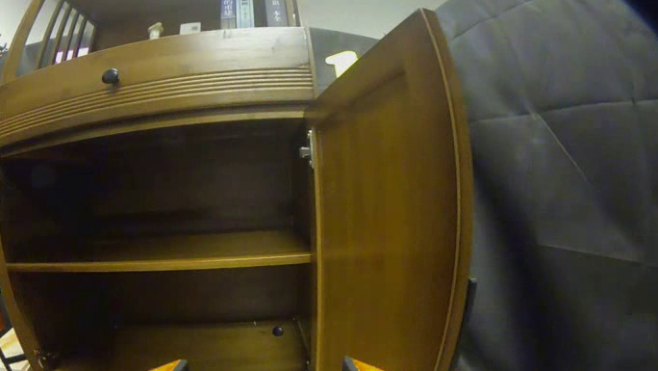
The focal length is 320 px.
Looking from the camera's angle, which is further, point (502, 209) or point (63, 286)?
point (502, 209)

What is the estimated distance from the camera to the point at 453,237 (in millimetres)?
148

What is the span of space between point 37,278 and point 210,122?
516 millimetres

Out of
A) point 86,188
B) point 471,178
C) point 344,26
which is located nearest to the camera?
point 471,178

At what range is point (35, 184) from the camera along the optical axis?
0.42 metres

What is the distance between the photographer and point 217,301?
76.9cm

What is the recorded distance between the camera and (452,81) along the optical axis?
14.4cm

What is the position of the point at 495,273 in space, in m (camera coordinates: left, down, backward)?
(-0.567, 0.290, -0.881)

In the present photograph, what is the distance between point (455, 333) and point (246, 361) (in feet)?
1.95

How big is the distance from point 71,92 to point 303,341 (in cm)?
77.7

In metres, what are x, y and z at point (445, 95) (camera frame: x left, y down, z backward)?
(-0.062, -0.054, -0.147)

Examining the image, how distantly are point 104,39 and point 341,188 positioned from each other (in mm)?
927

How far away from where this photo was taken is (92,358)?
1.434ft

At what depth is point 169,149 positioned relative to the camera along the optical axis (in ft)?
2.37

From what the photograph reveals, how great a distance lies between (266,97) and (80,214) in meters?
0.63

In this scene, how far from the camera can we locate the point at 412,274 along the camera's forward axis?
18.9cm

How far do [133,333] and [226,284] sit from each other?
31.6 centimetres

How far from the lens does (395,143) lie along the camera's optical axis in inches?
8.09

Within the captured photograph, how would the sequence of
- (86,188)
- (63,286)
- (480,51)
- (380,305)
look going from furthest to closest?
(480,51) → (86,188) → (63,286) → (380,305)

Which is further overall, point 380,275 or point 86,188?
point 86,188

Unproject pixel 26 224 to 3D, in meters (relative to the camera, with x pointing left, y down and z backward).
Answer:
(0.581, 0.054, -0.383)

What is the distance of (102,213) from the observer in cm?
68.0
